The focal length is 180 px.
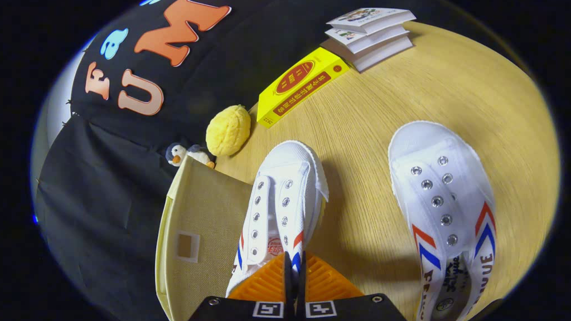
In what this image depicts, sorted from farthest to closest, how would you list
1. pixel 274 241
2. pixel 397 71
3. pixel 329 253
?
pixel 397 71 → pixel 329 253 → pixel 274 241

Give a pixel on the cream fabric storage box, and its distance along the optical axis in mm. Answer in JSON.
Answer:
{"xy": [199, 244], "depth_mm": 172}

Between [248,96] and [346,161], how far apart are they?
26.44 inches

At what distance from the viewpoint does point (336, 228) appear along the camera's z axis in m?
0.20

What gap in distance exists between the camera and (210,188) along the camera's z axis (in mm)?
226

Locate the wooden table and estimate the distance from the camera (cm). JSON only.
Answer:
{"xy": [377, 116], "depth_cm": 23.5}

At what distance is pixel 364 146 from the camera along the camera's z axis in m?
0.23

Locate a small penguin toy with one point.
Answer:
(182, 153)

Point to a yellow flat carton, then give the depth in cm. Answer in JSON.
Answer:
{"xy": [300, 84], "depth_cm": 38.9}

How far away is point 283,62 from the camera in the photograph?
2.048 feet

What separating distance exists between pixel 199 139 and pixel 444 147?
43.42 inches

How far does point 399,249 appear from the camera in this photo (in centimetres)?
12.9

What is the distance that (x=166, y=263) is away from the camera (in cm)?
13.1

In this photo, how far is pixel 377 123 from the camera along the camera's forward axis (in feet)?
0.75

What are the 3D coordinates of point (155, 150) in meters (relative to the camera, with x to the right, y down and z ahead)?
(-0.870, -0.106, 1.008)

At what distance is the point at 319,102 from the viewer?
0.37 m

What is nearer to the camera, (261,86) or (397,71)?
(397,71)

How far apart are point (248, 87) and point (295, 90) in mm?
414

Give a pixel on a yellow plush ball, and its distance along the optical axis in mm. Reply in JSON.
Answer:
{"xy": [228, 131], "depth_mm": 498}

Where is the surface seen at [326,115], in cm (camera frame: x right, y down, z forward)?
(7.5, -9.8, 32.5)

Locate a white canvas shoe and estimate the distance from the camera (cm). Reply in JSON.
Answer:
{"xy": [285, 199], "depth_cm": 15.3}

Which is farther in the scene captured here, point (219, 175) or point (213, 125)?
point (213, 125)

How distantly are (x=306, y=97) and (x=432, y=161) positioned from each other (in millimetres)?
354
